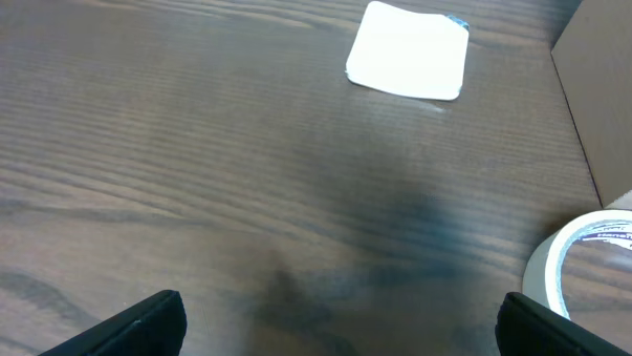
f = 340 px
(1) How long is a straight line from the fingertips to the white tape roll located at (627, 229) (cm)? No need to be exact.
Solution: 17 cm.
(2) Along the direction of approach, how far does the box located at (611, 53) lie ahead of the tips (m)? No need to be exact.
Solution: 0.14 m.
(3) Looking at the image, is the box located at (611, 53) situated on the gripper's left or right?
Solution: Right.
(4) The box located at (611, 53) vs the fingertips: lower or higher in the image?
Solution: Higher.
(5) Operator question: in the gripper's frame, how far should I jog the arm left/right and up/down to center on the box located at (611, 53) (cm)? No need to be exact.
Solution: 16 cm right and 6 cm up.
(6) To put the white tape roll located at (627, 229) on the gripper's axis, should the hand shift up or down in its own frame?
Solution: Down.
